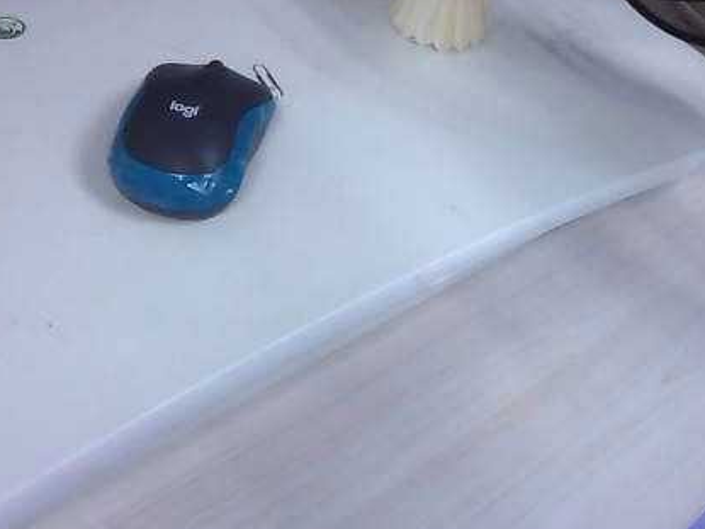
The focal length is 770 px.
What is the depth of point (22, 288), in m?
0.295
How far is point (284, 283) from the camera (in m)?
0.325
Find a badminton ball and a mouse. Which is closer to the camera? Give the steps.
Badminton ball: pixel (437, 7), depth ≈ 44.3 cm
Mouse: pixel (191, 126), depth ≈ 31.9 cm
Depths: 31.9 < 44.3
Answer: mouse
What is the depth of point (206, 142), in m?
0.320
